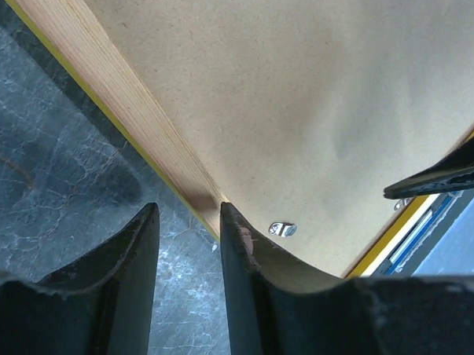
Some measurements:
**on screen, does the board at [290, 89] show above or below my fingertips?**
Above

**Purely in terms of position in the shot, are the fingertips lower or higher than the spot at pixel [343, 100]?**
Lower

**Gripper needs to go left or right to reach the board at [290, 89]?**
Right

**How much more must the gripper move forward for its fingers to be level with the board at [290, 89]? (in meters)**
0.053 metres

